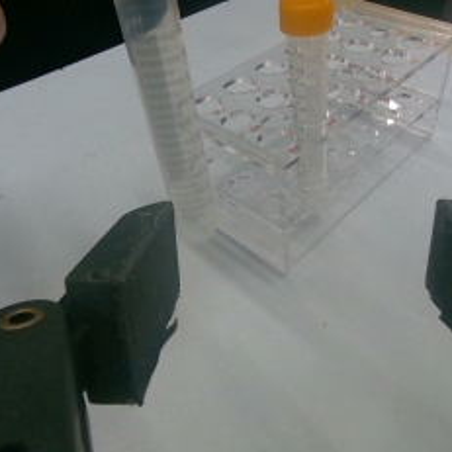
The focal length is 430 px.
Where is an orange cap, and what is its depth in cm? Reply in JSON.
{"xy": [316, 26], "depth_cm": 16.0}
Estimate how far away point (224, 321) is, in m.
0.21
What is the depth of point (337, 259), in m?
0.23
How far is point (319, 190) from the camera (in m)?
0.22
